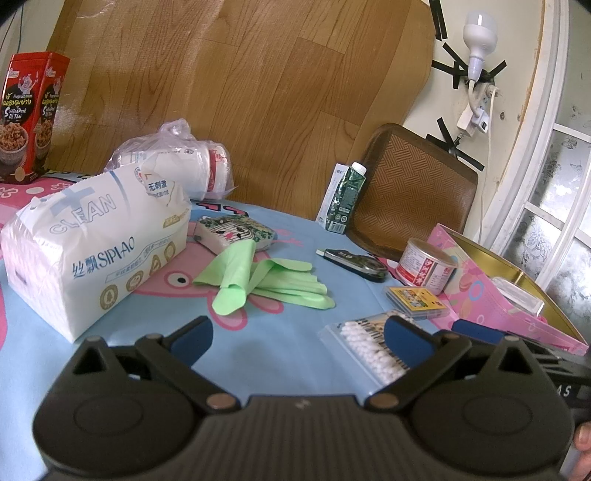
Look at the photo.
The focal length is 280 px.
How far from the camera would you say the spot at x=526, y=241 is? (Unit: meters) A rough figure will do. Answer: 0.58 m
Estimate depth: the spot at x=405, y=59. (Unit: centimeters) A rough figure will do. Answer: 40 cm
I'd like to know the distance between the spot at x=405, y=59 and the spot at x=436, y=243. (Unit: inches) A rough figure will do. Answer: 14 in
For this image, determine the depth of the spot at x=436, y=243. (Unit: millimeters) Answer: 461 mm
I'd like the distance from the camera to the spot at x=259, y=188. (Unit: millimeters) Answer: 486 mm
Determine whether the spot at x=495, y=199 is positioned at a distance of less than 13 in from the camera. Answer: no
